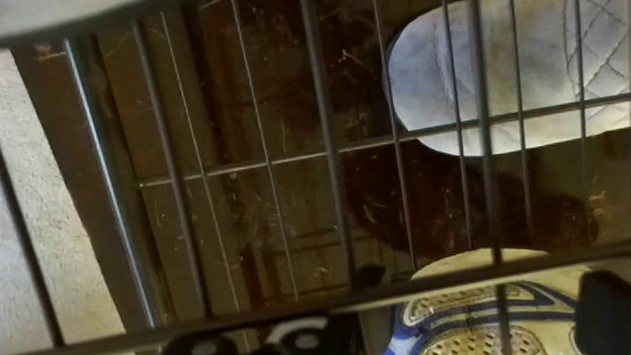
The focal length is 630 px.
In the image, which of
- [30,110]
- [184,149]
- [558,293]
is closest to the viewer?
[558,293]

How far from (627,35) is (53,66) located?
0.34 metres

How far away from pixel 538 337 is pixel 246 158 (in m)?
0.24

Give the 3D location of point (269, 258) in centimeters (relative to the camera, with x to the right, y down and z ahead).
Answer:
(-3.3, 6.0, 45.8)

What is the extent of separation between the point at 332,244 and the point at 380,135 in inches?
3.55

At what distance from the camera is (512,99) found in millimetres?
372

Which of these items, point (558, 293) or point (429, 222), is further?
point (429, 222)

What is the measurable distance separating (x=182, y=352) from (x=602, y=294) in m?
0.11

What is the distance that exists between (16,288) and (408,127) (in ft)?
3.68

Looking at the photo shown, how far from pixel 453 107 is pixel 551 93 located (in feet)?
0.19

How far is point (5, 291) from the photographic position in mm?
1278

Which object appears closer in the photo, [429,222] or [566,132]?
[566,132]

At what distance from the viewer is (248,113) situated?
0.43 meters

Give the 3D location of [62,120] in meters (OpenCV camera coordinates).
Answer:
(-0.162, -0.036, 0.424)

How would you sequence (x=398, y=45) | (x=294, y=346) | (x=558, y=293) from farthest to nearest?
(x=398, y=45) > (x=558, y=293) > (x=294, y=346)

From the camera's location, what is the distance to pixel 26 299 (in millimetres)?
1282

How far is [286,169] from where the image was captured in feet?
1.45

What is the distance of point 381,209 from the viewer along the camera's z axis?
0.45 metres

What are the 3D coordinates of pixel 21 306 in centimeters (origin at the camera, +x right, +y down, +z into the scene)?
(-58.1, 25.9, 128.6)

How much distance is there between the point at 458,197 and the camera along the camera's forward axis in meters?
0.44

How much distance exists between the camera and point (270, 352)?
121 millimetres

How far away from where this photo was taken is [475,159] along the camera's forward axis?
432 mm

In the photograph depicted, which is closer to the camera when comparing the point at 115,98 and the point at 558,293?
the point at 558,293
